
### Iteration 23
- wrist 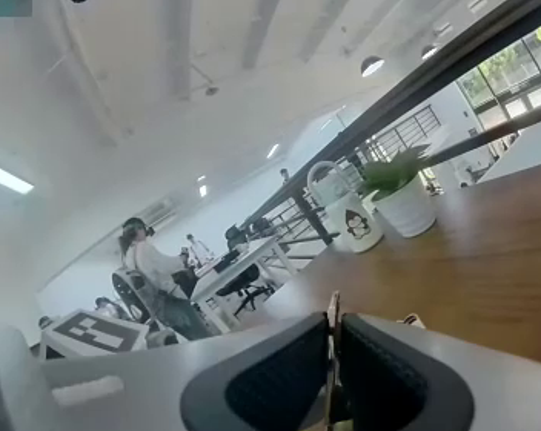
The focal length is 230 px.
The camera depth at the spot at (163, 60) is 2.95 m.
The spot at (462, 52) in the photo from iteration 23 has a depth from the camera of 0.30 m.
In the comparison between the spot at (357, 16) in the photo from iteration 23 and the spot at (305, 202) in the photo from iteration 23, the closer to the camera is the spot at (305, 202) in the photo from iteration 23.

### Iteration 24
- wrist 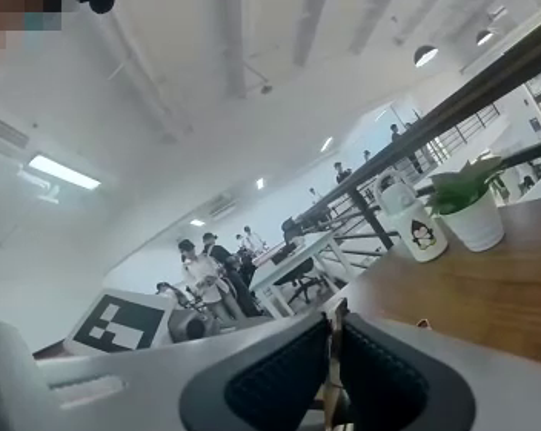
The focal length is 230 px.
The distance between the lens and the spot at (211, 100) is 3.86 m.
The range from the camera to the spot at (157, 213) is 4.19 m.
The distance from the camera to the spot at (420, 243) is 0.41 m.
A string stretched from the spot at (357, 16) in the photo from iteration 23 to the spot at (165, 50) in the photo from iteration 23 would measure 3.54 m.
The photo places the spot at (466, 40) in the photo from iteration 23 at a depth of 0.28 m.
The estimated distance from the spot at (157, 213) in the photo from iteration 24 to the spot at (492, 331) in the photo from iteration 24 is 4.61 m.
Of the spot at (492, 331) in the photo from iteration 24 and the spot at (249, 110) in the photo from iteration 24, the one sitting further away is the spot at (249, 110) in the photo from iteration 24.
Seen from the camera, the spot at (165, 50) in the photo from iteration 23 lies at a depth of 2.79 m.
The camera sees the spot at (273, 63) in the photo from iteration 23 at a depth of 4.12 m.
